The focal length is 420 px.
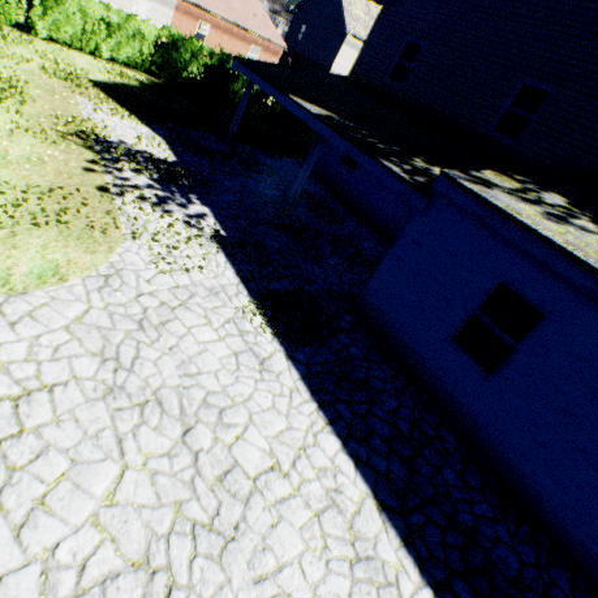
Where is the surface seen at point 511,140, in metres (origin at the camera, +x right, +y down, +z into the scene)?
(6.03, -4.62, 12.21)

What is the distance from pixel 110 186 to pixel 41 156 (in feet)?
5.23

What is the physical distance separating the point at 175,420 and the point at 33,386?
1.67 metres

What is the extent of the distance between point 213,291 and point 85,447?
374 centimetres

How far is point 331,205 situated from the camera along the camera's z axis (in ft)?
50.5

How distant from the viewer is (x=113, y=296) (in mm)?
6261

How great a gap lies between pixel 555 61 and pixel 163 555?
13994mm

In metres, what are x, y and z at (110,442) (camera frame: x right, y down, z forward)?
(-2.08, 1.55, 4.55)

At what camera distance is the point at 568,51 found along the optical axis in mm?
11090

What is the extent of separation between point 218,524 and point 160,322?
117 inches

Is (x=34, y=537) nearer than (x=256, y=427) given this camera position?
Yes

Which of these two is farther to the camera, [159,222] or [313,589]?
[159,222]

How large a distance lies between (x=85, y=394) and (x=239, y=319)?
3.00m

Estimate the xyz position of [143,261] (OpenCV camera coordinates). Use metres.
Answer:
(-2.84, -0.70, 7.32)

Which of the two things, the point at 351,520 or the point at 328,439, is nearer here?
the point at 351,520

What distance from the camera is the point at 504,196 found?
784 centimetres

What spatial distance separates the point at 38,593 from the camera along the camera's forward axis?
11.0 ft

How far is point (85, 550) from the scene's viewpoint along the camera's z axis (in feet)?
12.2

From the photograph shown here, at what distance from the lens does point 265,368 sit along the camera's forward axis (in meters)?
6.69

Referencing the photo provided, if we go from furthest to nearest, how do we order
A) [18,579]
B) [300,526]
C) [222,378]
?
[222,378] > [300,526] > [18,579]

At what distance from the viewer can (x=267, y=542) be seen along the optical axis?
182 inches

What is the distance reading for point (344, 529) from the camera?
521cm

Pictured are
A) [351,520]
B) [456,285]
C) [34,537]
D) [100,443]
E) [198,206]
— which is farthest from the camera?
[198,206]
